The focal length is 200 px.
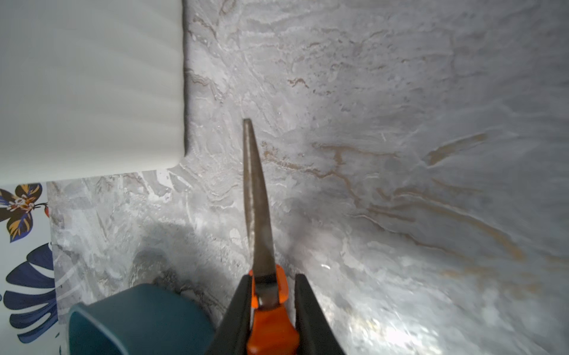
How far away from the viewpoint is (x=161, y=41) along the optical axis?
6.06 inches

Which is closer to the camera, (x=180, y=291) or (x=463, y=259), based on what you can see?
(x=463, y=259)

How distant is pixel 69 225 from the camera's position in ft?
1.23

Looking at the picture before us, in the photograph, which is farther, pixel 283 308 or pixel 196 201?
pixel 196 201

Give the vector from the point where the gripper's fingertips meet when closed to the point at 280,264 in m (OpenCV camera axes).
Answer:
(0.003, 0.010, 0.049)

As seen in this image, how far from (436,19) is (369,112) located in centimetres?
4.7

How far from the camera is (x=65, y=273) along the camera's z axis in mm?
401

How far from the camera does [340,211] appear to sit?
0.396 feet

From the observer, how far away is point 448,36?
0.09 meters

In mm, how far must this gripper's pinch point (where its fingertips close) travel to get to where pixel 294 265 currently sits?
46

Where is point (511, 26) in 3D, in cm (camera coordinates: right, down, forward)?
(9.7, -5.7, 8.2)

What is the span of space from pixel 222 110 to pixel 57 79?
0.09 m

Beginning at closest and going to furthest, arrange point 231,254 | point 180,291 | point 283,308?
point 283,308 < point 231,254 < point 180,291

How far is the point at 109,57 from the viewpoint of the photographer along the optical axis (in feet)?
0.41

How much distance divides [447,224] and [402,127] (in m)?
0.05

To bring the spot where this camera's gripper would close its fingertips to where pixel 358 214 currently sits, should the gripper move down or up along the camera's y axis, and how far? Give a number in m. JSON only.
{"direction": "up", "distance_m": 0.028}

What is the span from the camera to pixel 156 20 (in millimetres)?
149

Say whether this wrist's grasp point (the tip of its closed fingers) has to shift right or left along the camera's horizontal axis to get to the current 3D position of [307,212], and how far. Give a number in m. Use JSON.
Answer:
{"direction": "right", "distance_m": 0.020}

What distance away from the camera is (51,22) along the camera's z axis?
0.10m

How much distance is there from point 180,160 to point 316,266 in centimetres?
14.5

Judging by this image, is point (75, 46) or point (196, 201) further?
point (196, 201)

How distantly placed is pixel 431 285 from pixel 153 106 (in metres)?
0.21

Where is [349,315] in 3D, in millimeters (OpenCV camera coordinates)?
(45, 81, 121)

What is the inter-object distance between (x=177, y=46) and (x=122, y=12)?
0.04 m

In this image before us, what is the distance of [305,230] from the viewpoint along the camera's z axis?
0.13 m

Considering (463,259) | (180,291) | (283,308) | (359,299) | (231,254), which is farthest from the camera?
(180,291)

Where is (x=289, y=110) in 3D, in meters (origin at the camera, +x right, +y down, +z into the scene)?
(0.009, -0.040, 0.134)
